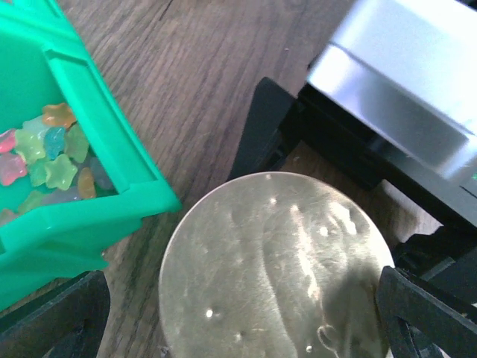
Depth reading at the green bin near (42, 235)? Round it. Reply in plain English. Somewhere near 4 inches.
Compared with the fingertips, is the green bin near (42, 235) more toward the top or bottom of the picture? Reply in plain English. The green bin near (42, 235) is nearer the top of the picture than the fingertips.
